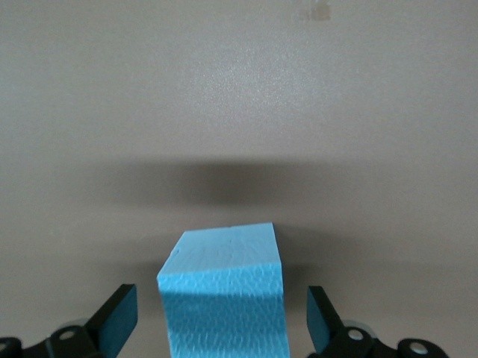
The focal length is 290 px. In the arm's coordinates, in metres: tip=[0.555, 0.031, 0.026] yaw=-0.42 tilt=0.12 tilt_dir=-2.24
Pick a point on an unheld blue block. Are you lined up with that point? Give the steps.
Unheld blue block: at (219, 279)
Going straight down, the gripper lands at: (223, 291)
Offset right in the image ~ 0.002 m
Offset up in the image ~ 0.024 m
Image right, in the arm's axes = (cos(yaw), sin(yaw)) = (cos(-0.42), sin(-0.42)) = (0.913, -0.408)
Image up, in the arm's axes = (-sin(yaw), cos(yaw)) = (0.408, 0.913)
Move = offset right * image right + offset up * image up = 0.002 * (0.913, -0.408) + 0.024 * (0.408, 0.913) = (0.012, 0.021) m
Target = tip + move = (0.555, 0.031) + (0.012, 0.021) = (0.567, 0.052) m
Distance to move = sqrt(0.012**2 + 0.021**2) = 0.024 m
Lined up (within 0.02 m)? 0.024 >= 0.02, so no
